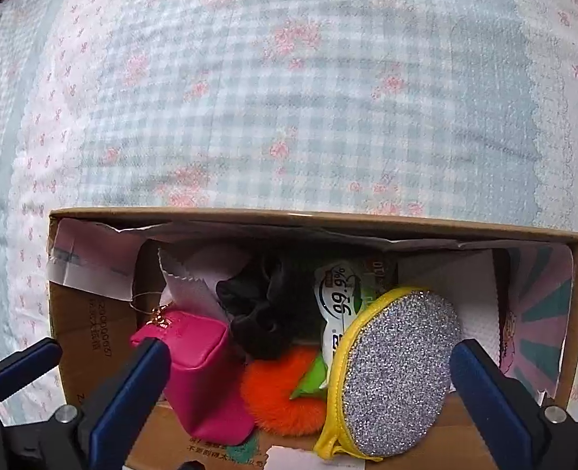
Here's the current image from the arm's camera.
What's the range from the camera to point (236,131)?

25.5 cm

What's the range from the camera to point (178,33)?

27.4 cm

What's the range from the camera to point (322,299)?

19.1 cm

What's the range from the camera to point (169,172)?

27.0 cm

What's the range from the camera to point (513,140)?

20.1 cm

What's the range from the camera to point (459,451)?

17.0 cm

